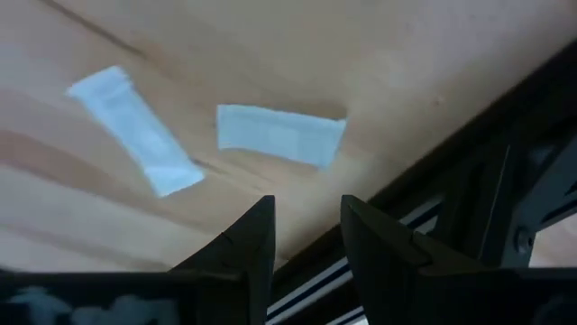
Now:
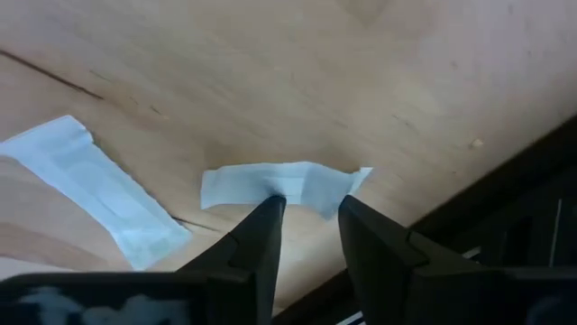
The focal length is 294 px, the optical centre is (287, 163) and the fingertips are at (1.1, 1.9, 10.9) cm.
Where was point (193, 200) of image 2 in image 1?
[211, 141]
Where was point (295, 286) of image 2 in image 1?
[295, 239]
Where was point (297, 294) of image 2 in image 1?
[298, 246]
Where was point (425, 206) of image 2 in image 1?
[402, 161]
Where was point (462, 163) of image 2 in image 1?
[430, 118]
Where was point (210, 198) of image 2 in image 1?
[224, 139]
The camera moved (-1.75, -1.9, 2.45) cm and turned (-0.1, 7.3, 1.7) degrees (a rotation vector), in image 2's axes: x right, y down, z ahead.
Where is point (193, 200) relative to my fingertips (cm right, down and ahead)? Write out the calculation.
Same point in image 1: (211, 141)
Lens distortion: small
Corrected for the turn = (211, 141) rotated by (0.1, -7.3, -1.7) degrees = (169, 142)
Shift in y = 142 − 200 = -58 px
Pixels from centre = 142 − 163 = -21 px
Depth = (focal length × move down − pixels from centre × move ahead) / shift = (294 × (-1.9) − (-21) × 2.45) / (-58) = (-558.6 − (-51.45)) / (-58) = -507.15 / (-58) = 8.7 cm
Right of the camera = (x − centre x) × depth / focal length = (193 − 287) × 8.7 / 294 = -2.8 cm
Down from the camera = (y − centre y) × depth / focal length = (200 − 163) × 8.7 / 294 = 1.1 cm
From the fingertips = (right, down, depth) − fingertips = (-2.8, 1.1, 8.7) − (1.1, 1.9, 10.9) = (-3.9, -0.8, -2.2) cm
Is that point where the fingertips would close? maybe
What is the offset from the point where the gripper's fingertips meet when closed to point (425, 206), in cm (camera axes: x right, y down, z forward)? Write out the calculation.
Same point in image 1: (402, 161)
Lens distortion: small
Corrected for the turn = (402, 161) rotated by (0.1, -7.3, -1.7) degrees = (361, 158)
Shift in x = 361 − 425 = -64 px
Pixels from centre = 361 − 287 = 74 px
Depth = (focal length × move right − pixels from centre × move ahead) / shift = (294 × (-1.75) − 74 × 2.45) / (-64) = (-514.5 − 181.3) / (-64) = -695.8 / (-64) = 10.9 cm
Right of the camera = (x − centre x) × depth / focal length = (425 − 287) × 10.9 / 294 = 5.1 cm
Down from the camera = (y − centre y) × depth / focal length = (206 − 163) × 10.9 / 294 = 1.6 cm
From the fingertips = (right, down, depth) − fingertips = (5.1, 1.6, 10.9) − (1.1, 1.9, 10.9) = (4.0, -0.3, 0.0) cm
Is that point where the fingertips would close? maybe
